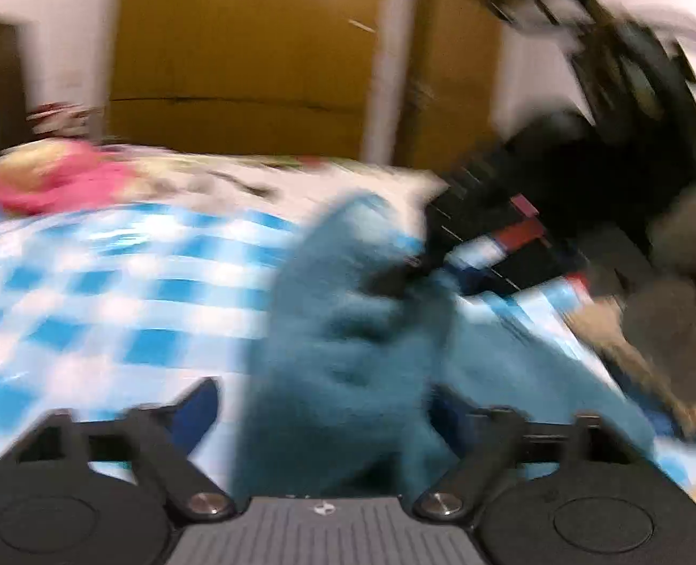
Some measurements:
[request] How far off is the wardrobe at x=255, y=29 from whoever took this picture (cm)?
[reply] 188.7
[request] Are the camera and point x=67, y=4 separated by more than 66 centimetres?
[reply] Yes.
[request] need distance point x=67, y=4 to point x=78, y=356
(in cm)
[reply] 193.3
